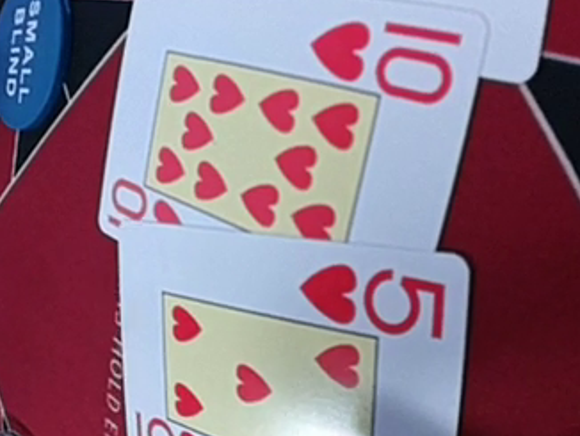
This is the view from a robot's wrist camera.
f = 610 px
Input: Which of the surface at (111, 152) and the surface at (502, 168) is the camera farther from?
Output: The surface at (111, 152)
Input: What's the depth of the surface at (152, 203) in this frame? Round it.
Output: 14 cm
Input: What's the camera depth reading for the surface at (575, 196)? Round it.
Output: 8 cm
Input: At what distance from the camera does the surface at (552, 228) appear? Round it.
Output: 8 cm
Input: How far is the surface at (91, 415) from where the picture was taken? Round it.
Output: 16 cm
